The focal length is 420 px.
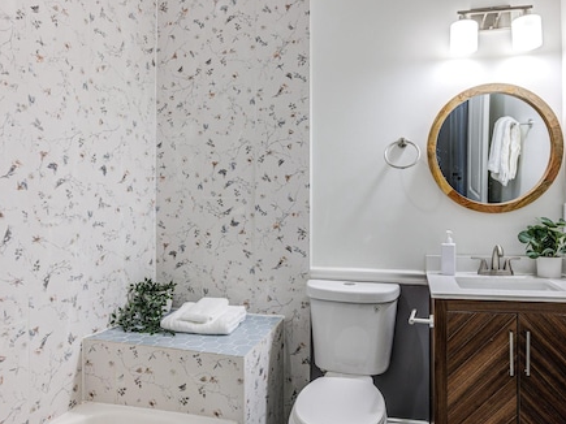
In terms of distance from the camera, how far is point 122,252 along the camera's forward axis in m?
2.21

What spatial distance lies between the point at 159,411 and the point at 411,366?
48.2 inches

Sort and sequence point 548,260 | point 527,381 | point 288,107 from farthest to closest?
point 288,107 → point 548,260 → point 527,381

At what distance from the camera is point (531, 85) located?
2.00 metres

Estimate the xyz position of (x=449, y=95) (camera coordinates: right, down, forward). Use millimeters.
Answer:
(848, -594, 2082)

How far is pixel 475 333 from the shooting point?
1590 millimetres

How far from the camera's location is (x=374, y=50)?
85.0 inches

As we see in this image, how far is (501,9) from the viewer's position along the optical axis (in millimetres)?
1949

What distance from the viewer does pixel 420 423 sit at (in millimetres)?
2126

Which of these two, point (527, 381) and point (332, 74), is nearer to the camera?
point (527, 381)

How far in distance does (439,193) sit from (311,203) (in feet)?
2.18

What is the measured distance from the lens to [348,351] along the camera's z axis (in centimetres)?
201

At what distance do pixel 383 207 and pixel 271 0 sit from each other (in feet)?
4.20

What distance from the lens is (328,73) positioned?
223 centimetres

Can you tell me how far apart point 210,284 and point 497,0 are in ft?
6.92

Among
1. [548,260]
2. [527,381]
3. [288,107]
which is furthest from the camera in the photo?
[288,107]

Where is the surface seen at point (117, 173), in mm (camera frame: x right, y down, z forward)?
(-836, -197, 2157)

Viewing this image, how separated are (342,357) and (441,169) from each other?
105cm

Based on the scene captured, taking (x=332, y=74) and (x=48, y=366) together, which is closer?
(x=48, y=366)

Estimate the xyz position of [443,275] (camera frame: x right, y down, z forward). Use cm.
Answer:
(78, 30, 201)

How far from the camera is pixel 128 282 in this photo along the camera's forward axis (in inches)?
88.7

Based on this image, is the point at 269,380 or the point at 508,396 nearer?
the point at 508,396

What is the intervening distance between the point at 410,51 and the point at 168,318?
1.82m
